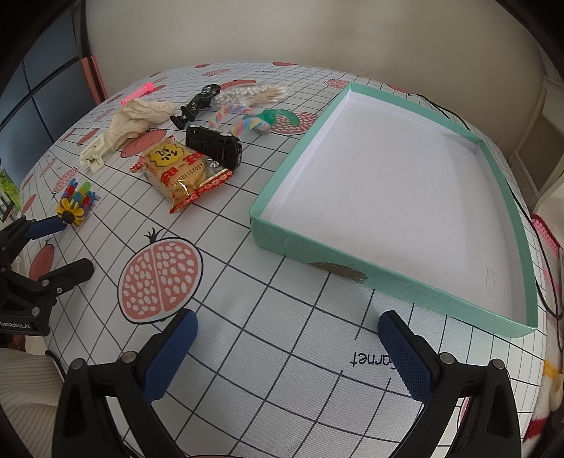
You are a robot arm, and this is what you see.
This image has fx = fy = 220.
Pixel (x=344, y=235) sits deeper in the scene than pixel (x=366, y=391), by 4.8 cm.
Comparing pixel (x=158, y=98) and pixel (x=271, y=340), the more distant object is pixel (x=158, y=98).
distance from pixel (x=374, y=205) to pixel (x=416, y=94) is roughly 43.5 cm
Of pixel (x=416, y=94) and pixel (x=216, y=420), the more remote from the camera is pixel (x=416, y=94).
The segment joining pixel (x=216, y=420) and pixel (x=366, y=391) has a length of 8.3 cm.
